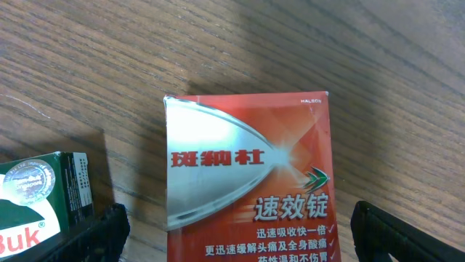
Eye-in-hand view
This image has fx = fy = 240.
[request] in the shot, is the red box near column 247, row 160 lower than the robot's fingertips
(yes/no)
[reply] no
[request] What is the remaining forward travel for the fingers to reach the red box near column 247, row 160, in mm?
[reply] 9 mm
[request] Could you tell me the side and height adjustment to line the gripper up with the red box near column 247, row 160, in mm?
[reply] right: 6 mm; up: 20 mm
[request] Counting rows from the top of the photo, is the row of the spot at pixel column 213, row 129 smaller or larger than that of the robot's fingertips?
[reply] smaller
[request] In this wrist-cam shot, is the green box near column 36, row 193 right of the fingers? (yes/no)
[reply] no
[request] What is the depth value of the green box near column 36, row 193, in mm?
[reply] 91 mm
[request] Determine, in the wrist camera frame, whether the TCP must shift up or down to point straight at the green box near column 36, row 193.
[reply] up
